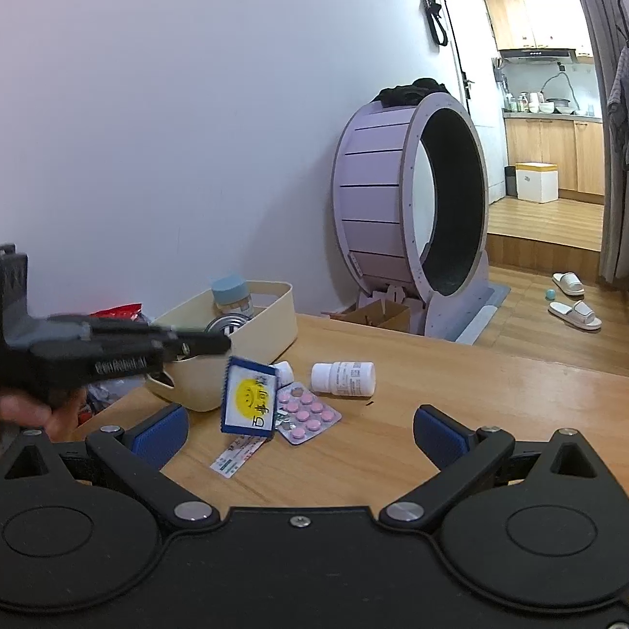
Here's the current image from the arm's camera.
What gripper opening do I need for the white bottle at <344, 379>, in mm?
Just about 34mm.
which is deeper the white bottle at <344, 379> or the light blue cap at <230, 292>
It would be the light blue cap.
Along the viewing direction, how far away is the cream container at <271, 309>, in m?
Depth: 0.409m.
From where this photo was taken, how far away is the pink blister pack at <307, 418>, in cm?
Depth: 33.0cm.
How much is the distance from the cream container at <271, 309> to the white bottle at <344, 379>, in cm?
About 12.3cm, straight-line.
